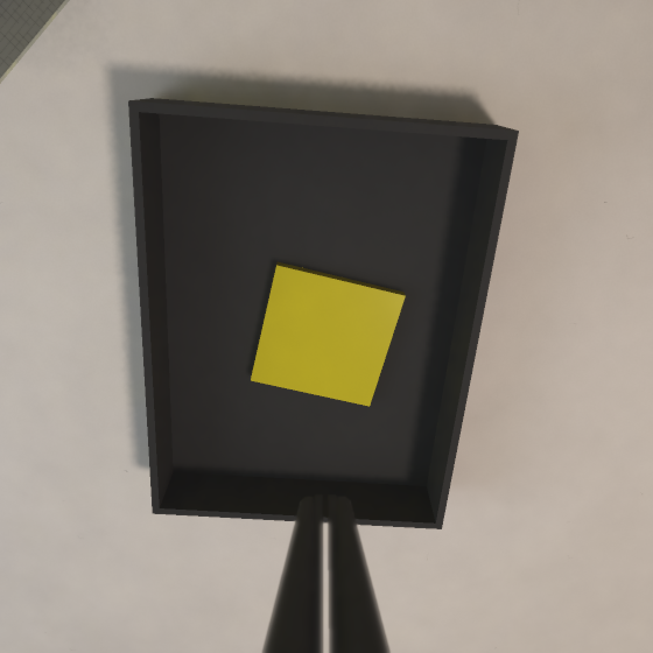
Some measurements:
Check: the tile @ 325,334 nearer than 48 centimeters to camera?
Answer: yes
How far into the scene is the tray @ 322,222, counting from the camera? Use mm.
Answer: about 282 millimeters
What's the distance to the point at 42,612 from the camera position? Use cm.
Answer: about 38.9 centimeters
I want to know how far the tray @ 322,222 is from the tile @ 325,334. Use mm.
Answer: about 58 millimeters
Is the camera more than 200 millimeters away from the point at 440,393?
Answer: yes
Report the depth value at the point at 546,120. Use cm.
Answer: about 26.7 centimeters
